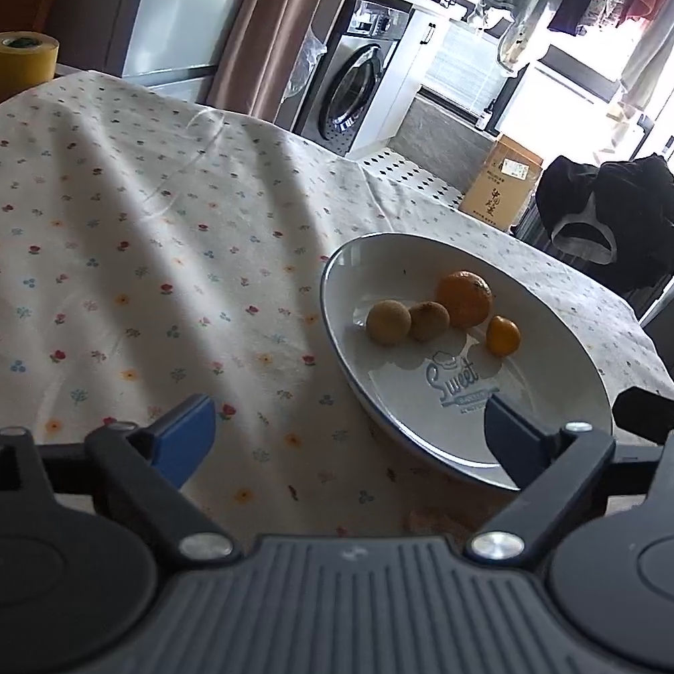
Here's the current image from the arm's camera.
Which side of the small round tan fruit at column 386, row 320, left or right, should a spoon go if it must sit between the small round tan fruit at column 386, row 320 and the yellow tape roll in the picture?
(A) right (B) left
B

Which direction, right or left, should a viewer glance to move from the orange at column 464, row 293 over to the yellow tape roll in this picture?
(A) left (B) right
A

